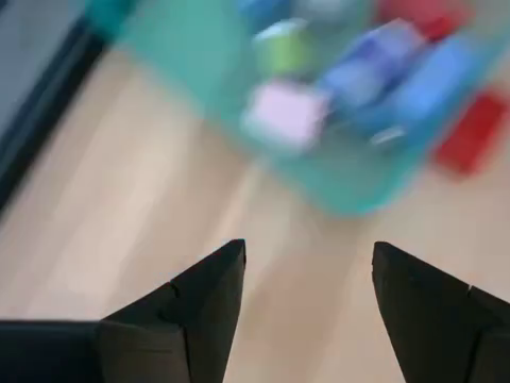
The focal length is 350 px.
What's the left-right and up-down distance between where the gripper is pointing and the pink charger cube @ [285, 115] (metres)?
Answer:
0.004 to the left / 0.027 up
What's the left-right and up-down distance between where the gripper is pointing and the red block @ [464, 149] (metres)?
Answer:
0.119 to the right / 0.005 up
What's the distance from my viewpoint to the pink charger cube @ [285, 115] (metres)?
Answer:
0.227
If the hand keeps moving straight where it points, how far until the fingertips are level with the red block @ [464, 149] (metres)?
Answer:
0.134
